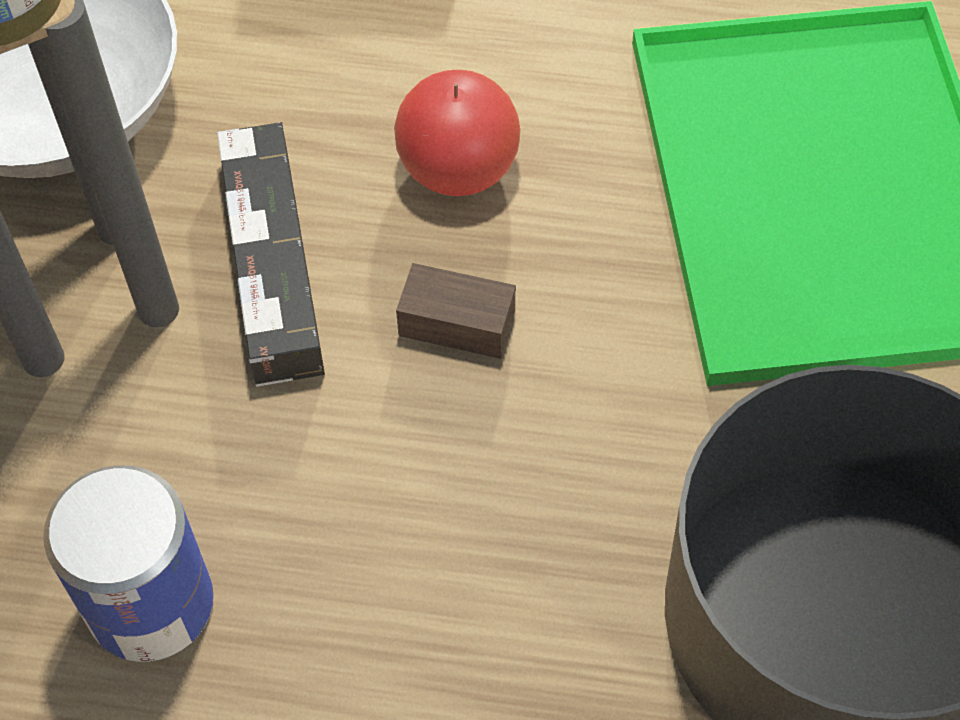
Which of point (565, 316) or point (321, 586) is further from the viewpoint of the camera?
point (565, 316)

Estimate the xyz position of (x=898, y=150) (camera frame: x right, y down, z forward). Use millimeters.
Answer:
(287, -143, 1096)

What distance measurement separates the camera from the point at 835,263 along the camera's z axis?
104.9 cm

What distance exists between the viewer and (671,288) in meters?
1.044

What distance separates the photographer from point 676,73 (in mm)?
1132

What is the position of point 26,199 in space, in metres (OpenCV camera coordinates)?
(-0.307, -0.109, 1.084)

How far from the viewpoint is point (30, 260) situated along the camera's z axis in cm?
105.8

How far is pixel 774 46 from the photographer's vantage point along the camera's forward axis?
114.4 centimetres

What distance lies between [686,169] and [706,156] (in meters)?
0.018

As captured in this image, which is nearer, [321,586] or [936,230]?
[321,586]

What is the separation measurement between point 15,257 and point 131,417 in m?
0.134

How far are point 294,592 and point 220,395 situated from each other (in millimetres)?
143

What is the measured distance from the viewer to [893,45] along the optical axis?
3.753 feet

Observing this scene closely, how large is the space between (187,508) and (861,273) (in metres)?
0.457

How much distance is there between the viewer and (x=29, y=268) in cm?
105.5

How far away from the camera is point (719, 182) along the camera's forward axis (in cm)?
108.3

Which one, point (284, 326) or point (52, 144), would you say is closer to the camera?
point (284, 326)
